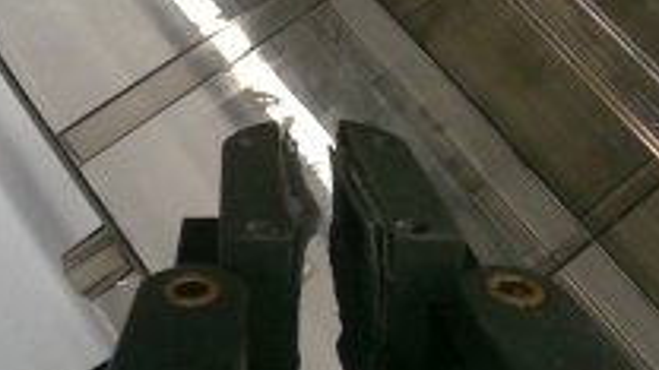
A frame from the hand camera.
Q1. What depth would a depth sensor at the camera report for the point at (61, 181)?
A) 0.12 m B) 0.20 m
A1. B

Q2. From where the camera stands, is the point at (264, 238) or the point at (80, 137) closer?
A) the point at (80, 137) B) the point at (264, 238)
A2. B

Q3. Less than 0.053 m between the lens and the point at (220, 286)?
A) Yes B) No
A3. B

